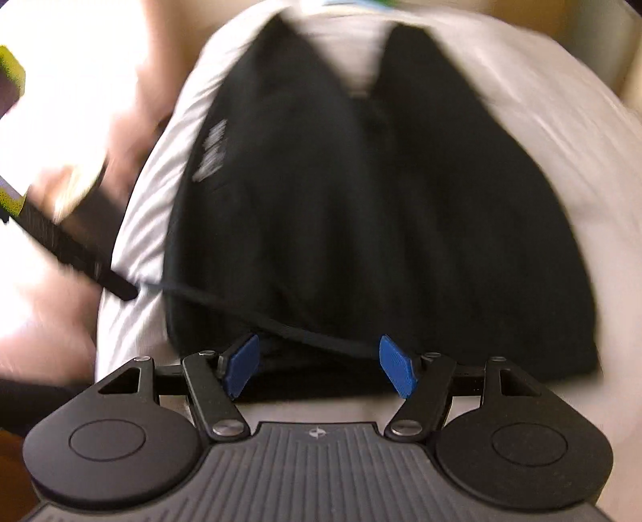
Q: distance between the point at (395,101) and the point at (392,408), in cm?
42.3 centimeters

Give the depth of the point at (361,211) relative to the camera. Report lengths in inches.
11.5 inches

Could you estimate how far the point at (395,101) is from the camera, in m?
0.399 meters

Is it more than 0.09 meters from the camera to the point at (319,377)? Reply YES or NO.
YES

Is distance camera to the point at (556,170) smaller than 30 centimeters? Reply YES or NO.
NO

